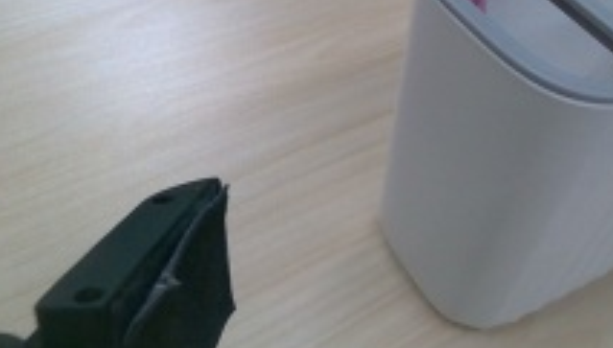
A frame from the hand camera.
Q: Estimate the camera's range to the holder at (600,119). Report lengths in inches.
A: 5.2 inches
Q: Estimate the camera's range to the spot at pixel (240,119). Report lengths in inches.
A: 11.1 inches
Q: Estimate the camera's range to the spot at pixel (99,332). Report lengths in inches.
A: 2.6 inches
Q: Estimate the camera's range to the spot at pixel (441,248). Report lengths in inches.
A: 7.8 inches
